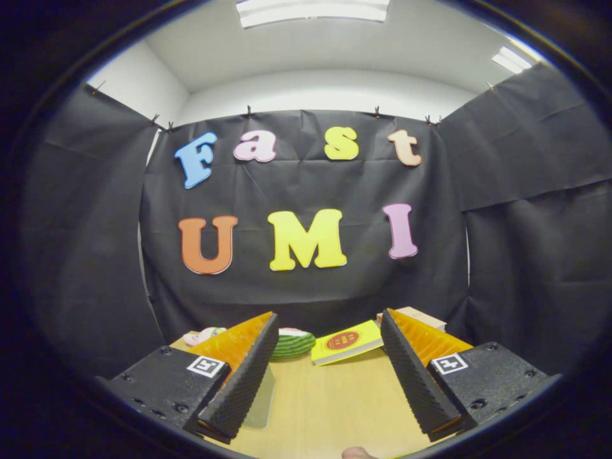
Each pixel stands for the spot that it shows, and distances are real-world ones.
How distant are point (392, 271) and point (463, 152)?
867mm

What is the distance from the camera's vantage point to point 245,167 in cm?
102.2

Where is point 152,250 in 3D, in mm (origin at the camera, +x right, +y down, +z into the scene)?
(-903, 135, 931)

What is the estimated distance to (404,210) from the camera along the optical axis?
934 mm

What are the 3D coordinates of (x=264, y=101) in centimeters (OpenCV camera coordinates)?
(-31.1, -100.4, 112.5)

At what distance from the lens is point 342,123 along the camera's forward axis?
105.4cm

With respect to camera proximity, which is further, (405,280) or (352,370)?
(405,280)

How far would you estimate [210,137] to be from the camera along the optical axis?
3.451ft

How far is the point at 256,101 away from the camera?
1.13 meters

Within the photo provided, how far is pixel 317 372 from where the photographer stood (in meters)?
0.45

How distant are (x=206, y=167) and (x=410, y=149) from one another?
1182 millimetres

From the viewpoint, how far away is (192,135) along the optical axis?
3.482ft

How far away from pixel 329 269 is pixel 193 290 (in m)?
0.72

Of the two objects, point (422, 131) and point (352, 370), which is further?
point (422, 131)

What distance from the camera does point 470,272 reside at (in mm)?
810

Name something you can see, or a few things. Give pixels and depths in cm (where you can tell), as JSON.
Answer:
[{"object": "beige box", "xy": [422, 317]}, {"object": "light wooden table", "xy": [333, 408]}, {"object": "yellow book", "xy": [347, 342], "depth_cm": 54.8}]

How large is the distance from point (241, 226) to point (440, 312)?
1.16 metres
